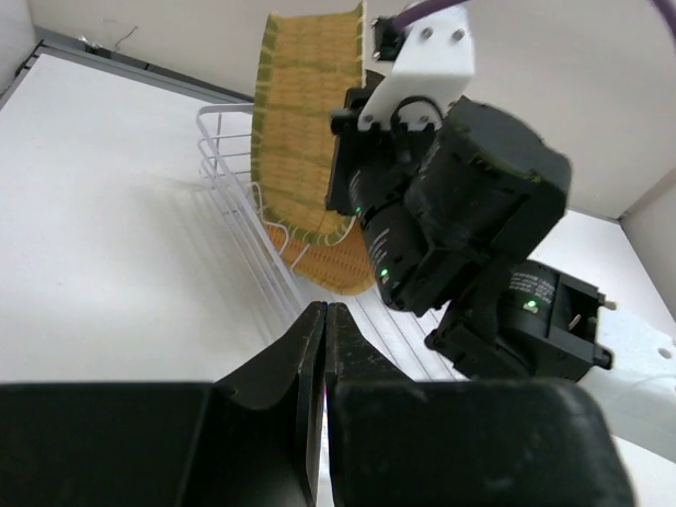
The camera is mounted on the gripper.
In the comparison between the point at (308, 117) and the point at (367, 96), the closer to the camera is the point at (367, 96).
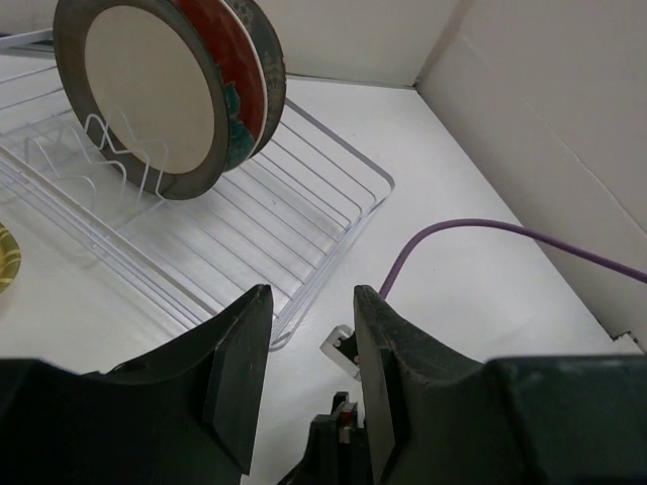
In the comparison between the point at (316, 412) and the point at (420, 30), the closer to the camera is the point at (316, 412).
